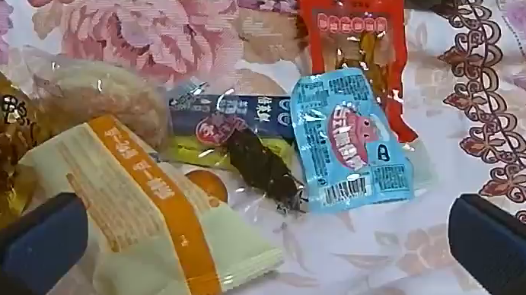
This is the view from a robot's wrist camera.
Question: Is the light blue packet seen at 354,160 narrow enough to go between the gripper's fingers at their full opening of 30 mm? Answer yes or no.
Answer: No

Question: Vertical direction only, in the image: which way is the red packet seen at 354,23 from the light blue packet seen at 354,160, up or down?
Answer: Up

Question: answer left or right: which way must the light blue packet seen at 354,160 move to be horizontally centred in the image?
Answer: Left

